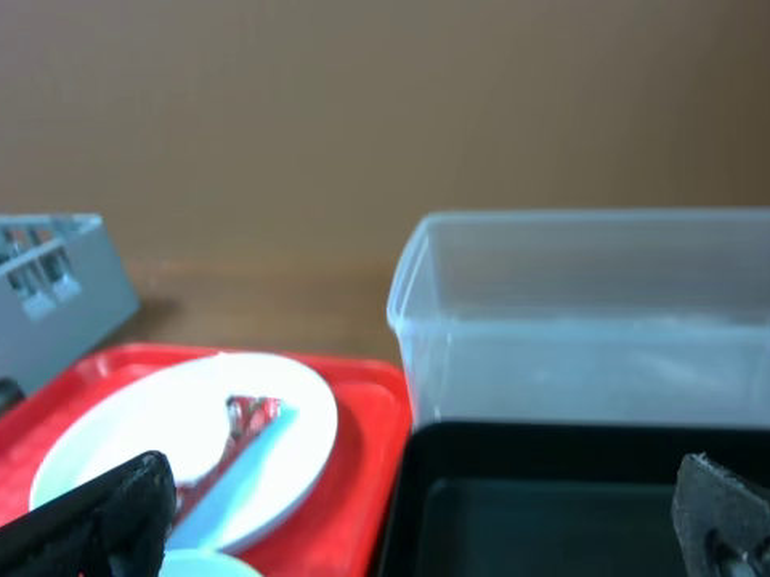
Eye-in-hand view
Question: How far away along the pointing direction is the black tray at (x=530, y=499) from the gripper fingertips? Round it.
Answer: ~6 inches

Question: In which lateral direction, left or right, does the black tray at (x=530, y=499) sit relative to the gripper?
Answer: Right

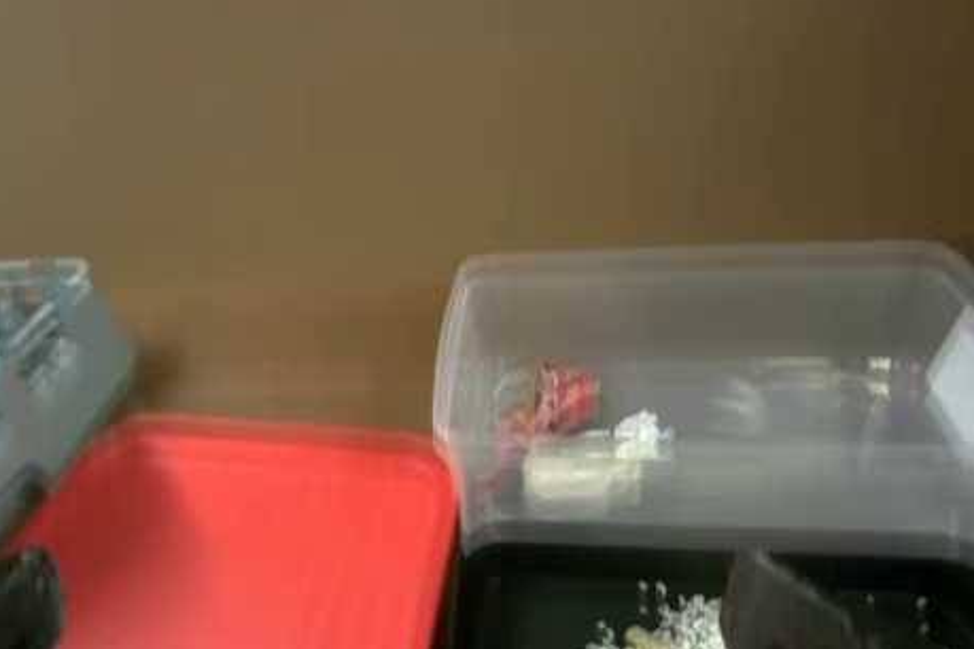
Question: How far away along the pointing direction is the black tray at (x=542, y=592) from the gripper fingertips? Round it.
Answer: ~9 inches

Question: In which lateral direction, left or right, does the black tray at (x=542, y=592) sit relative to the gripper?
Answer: Right

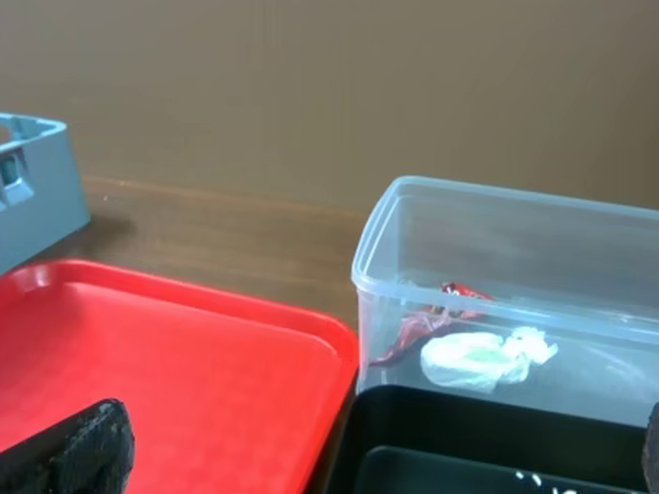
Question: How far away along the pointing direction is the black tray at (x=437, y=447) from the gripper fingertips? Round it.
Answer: ~6 inches

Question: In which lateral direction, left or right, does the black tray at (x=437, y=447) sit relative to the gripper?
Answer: Right

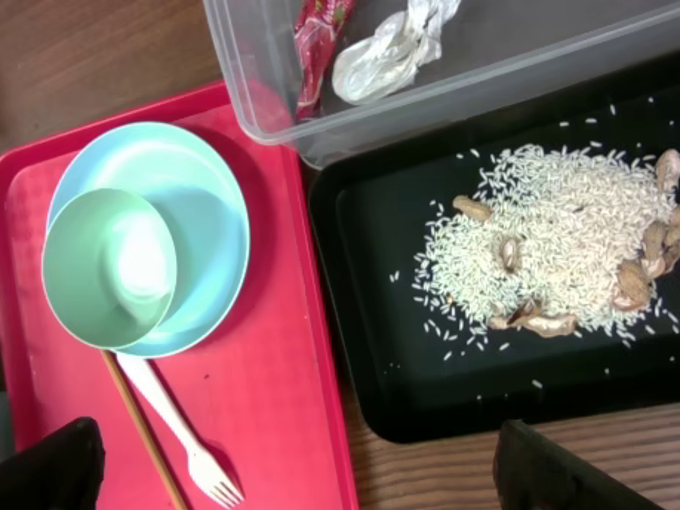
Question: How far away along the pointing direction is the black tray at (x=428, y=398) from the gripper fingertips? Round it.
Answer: ~8 inches

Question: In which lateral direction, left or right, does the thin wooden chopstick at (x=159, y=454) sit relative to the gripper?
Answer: Left

